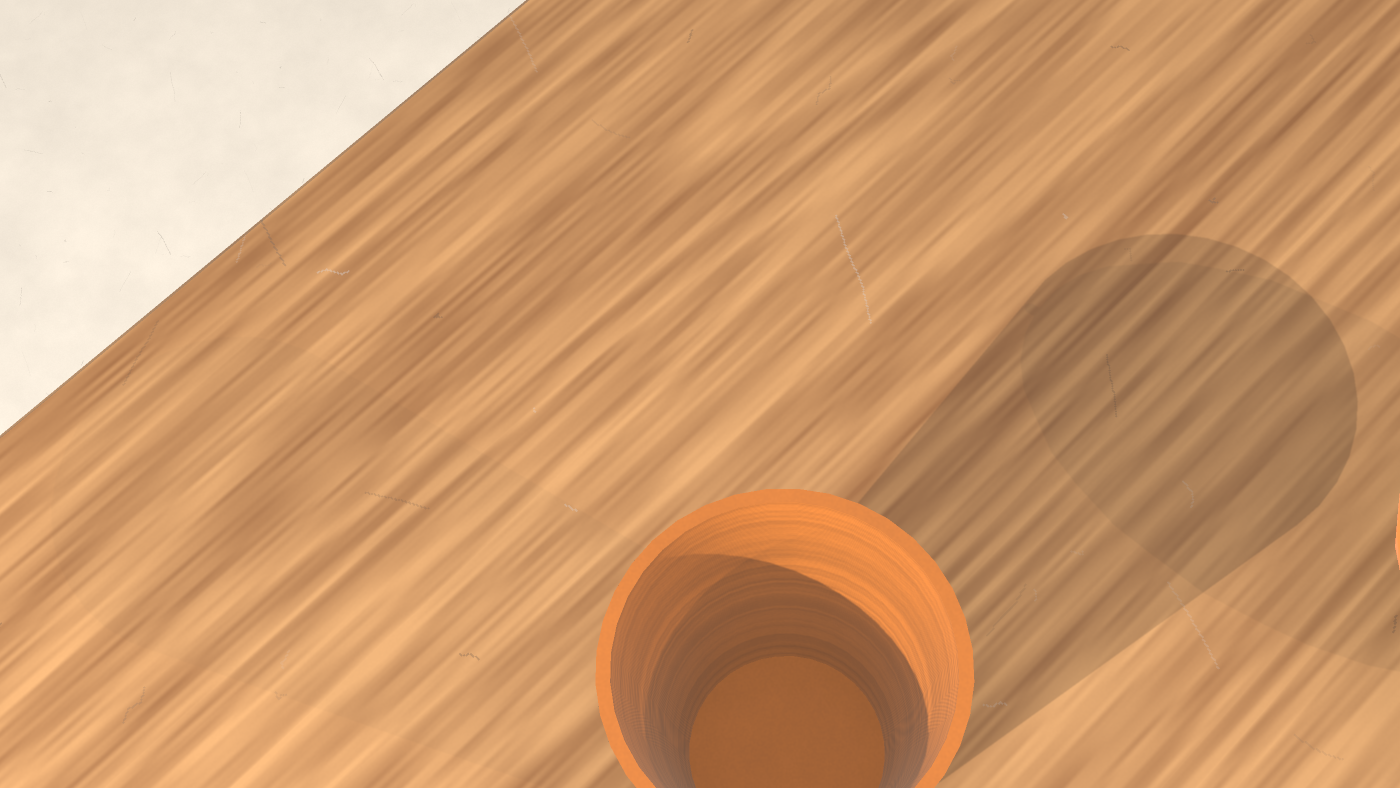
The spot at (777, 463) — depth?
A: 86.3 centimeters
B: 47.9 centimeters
B: 47.9 centimeters
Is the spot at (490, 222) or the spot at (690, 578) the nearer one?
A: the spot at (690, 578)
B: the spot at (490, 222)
A: the spot at (690, 578)
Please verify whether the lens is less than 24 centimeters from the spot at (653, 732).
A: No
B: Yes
A: No
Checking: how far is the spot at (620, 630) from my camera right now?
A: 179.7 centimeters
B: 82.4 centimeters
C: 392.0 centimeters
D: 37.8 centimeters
D: 37.8 centimeters
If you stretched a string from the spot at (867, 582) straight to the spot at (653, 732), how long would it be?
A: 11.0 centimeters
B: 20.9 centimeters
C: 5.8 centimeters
C: 5.8 centimeters
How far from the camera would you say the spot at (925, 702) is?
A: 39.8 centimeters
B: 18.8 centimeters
A: 39.8 centimeters
